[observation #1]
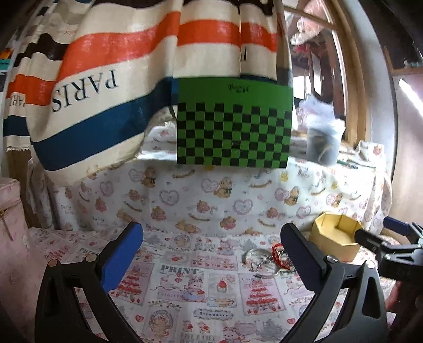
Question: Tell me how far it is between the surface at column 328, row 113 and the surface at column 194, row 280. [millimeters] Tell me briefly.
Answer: Roughly 598 millimeters.

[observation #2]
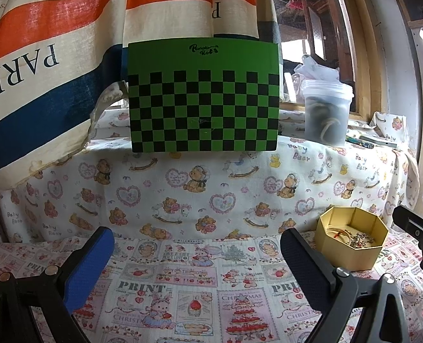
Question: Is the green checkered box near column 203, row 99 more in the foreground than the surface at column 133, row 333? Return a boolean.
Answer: false

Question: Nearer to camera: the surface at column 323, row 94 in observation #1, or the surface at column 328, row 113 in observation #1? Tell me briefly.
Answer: The surface at column 328, row 113 in observation #1 is closer.

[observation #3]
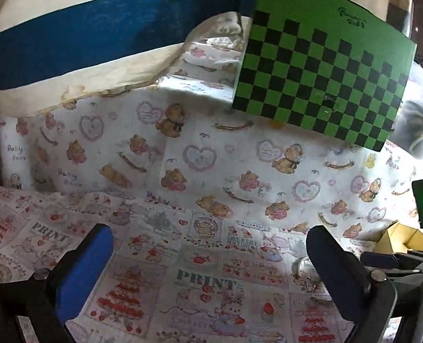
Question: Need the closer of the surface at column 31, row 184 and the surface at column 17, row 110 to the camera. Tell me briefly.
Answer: Looks like the surface at column 17, row 110.

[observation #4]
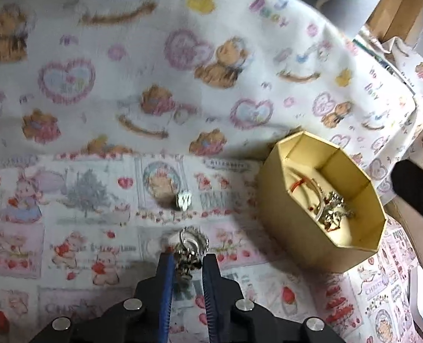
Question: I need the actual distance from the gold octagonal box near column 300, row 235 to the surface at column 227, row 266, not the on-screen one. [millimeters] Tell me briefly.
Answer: Straight line: 56 millimeters.

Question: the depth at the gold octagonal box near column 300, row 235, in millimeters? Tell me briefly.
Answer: Estimated at 151 millimeters.

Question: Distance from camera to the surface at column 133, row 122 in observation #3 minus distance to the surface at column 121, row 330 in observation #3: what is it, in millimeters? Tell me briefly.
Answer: Around 100 millimeters deeper.

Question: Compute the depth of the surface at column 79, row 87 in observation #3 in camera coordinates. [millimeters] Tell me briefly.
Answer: Roughly 191 millimeters.

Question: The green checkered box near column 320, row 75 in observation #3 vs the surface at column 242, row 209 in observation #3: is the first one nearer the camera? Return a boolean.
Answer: true

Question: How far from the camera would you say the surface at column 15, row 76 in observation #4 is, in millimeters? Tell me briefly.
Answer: That's 95 millimeters.

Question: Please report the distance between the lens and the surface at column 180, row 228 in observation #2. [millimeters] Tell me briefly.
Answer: That's 282 millimeters.

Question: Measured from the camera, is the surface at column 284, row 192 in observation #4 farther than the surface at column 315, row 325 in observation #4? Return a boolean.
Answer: true

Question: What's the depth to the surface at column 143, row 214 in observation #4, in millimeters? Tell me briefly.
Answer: It's roughly 145 millimeters from the lens.

